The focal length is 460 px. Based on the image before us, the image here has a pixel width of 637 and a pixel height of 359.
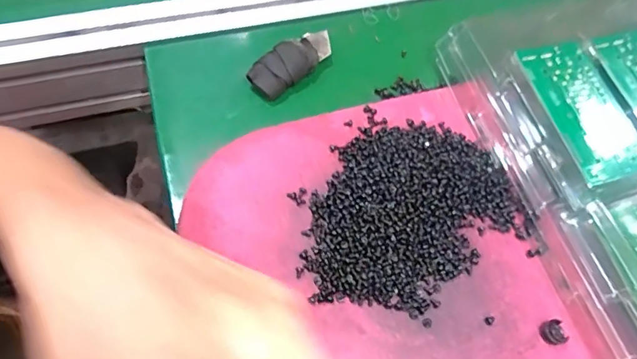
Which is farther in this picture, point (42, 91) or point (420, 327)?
point (42, 91)

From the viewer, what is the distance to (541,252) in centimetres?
31.4

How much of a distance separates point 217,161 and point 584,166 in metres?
0.24

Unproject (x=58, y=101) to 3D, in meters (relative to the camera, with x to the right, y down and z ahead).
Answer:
(-0.225, -0.067, 0.402)

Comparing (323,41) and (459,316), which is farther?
(323,41)

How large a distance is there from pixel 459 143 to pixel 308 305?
15.9 cm

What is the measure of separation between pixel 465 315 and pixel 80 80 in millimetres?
349

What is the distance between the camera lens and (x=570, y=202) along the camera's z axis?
0.30 metres

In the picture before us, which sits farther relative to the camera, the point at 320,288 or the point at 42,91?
the point at 42,91

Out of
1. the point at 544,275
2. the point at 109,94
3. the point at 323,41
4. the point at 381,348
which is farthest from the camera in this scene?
the point at 109,94

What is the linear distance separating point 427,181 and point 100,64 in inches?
10.80

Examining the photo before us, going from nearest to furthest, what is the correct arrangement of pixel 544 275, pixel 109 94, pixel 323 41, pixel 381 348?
pixel 381 348 < pixel 544 275 < pixel 323 41 < pixel 109 94

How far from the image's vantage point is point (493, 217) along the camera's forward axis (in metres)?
0.32

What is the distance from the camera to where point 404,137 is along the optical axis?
1.094 ft

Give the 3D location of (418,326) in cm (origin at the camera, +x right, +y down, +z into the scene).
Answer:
(6.1, 9.0, 28.5)

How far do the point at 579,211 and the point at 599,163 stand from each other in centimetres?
3.5

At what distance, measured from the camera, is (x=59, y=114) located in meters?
0.41

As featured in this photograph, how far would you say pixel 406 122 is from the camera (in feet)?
1.13

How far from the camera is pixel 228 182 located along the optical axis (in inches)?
12.29

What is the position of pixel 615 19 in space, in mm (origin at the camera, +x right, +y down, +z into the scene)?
(237, -128, 371)

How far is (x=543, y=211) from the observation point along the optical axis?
306 millimetres

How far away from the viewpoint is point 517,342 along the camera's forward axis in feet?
0.94
